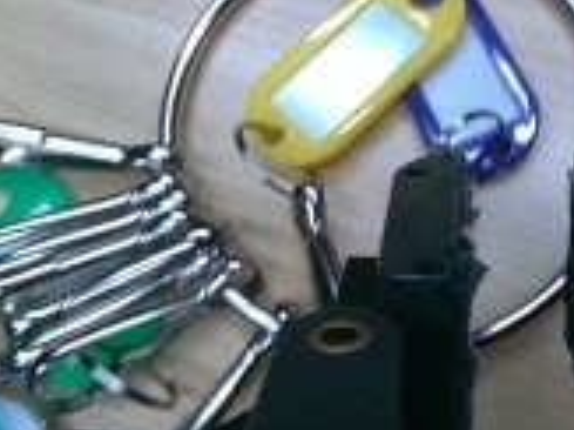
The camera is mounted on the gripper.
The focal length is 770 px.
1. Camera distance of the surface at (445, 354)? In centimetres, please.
approximately 7.6 centimeters
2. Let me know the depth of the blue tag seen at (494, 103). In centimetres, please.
approximately 13.3 centimeters
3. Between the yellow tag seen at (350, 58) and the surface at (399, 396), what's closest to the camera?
the surface at (399, 396)
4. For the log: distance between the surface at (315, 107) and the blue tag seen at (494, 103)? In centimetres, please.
approximately 3.2 centimeters
